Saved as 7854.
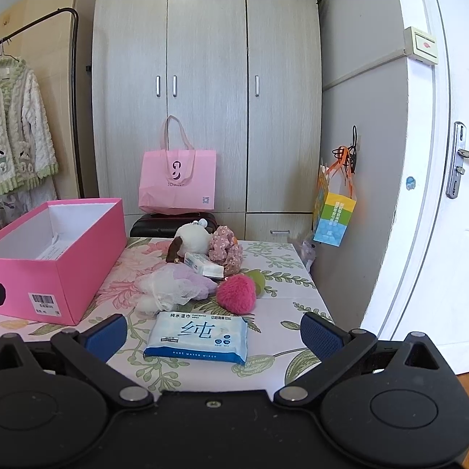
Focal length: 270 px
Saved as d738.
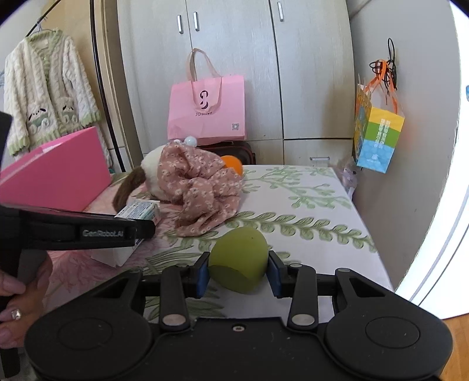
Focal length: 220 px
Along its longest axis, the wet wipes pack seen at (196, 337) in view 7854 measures 0.124 meters.
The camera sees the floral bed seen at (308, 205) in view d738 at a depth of 0.239 meters.
